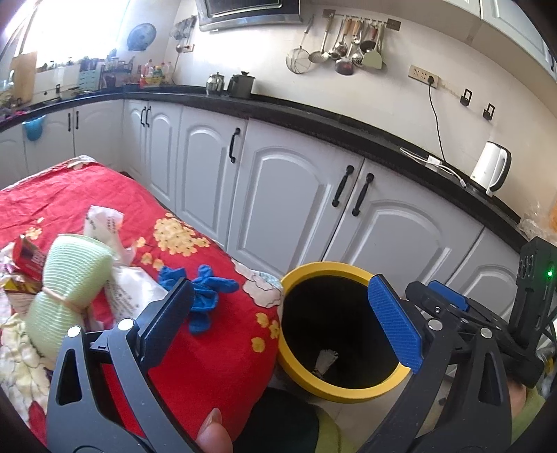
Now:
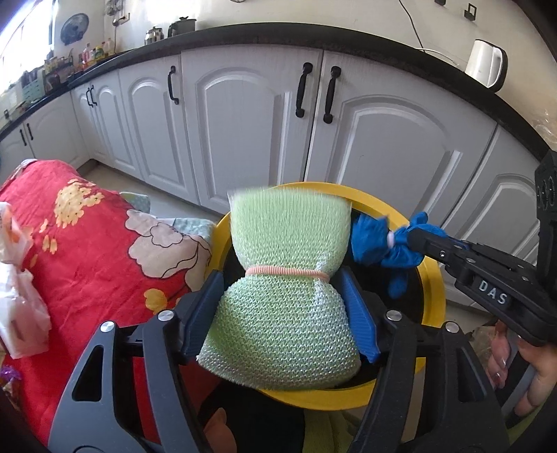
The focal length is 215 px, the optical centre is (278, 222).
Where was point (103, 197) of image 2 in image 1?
[209, 243]
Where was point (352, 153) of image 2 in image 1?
[367, 242]
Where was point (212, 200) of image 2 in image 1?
[238, 251]
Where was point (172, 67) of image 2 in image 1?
[237, 129]
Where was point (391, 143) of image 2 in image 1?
[399, 238]
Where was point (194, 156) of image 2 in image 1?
[235, 211]
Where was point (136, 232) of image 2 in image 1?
[244, 277]
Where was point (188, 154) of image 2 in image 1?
[229, 208]
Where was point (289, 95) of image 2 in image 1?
[331, 187]
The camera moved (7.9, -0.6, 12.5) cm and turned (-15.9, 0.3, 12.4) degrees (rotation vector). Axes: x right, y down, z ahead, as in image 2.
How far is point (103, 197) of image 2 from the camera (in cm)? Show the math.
Same point in image 1: (209, 243)
Lens distortion: too large to triangulate
Depth by eye ≈ 16.3 cm
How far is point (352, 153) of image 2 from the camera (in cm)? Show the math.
Same point in image 1: (367, 242)
Lens distortion: too large to triangulate
Depth by eye ≈ 44.5 cm
